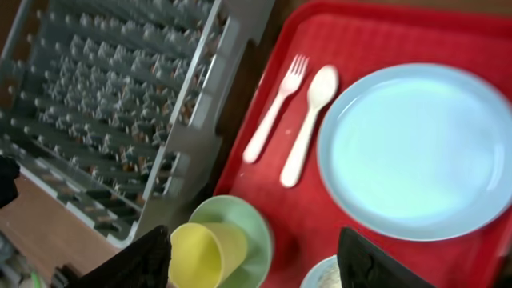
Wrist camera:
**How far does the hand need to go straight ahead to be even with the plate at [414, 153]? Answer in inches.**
7.2 in

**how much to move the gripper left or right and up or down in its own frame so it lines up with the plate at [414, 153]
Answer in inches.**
6.9 in to the right, 2.2 in down

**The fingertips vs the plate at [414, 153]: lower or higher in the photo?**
lower

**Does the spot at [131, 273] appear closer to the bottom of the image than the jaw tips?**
yes

